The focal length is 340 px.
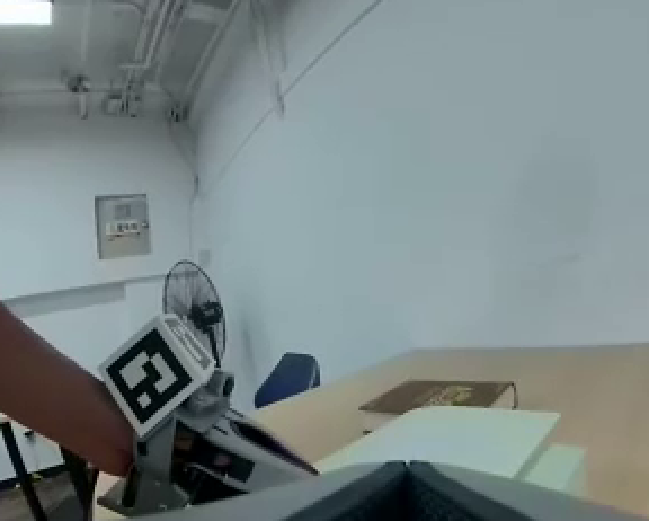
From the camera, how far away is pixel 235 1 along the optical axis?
87.48 inches

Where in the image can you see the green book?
(467, 438)

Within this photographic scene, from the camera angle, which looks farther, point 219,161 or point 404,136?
point 219,161

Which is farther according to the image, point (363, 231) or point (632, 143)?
point (363, 231)

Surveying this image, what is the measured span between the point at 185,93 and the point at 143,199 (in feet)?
3.450

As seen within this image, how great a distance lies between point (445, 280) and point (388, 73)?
81.7 centimetres

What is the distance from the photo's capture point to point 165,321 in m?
0.269

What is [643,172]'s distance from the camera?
553mm

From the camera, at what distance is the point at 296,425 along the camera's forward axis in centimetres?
67.2

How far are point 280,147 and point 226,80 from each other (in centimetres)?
116.7

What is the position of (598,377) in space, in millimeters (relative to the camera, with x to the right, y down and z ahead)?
(500, 215, 474)

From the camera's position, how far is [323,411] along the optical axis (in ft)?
2.376

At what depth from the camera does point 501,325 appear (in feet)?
2.920

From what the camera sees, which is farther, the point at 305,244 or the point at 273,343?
the point at 273,343

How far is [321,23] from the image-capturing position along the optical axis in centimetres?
159.3

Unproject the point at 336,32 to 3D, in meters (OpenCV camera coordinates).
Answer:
(0.013, -1.066, 1.486)

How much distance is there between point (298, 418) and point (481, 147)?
885 mm

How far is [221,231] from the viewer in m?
2.817
